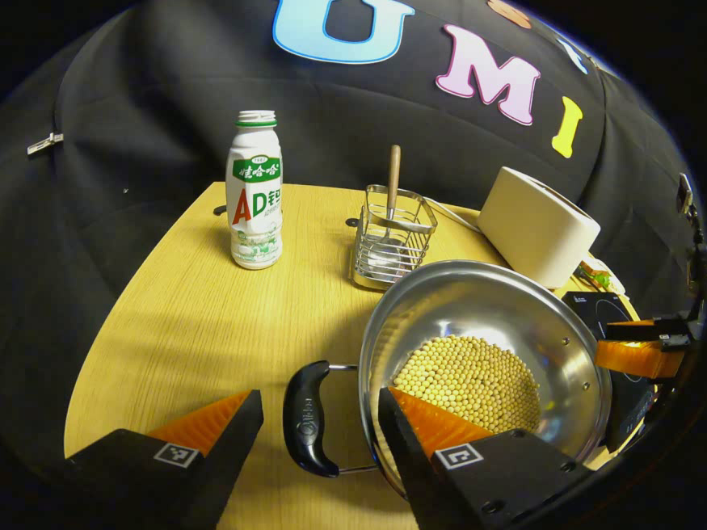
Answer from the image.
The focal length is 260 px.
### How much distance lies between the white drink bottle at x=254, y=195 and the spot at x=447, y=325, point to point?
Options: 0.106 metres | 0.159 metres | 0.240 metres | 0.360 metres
0.240 metres

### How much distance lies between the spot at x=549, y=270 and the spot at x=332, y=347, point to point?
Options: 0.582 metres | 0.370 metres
0.370 metres

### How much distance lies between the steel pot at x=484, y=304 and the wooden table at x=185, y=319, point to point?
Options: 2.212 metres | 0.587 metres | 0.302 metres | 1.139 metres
0.302 metres

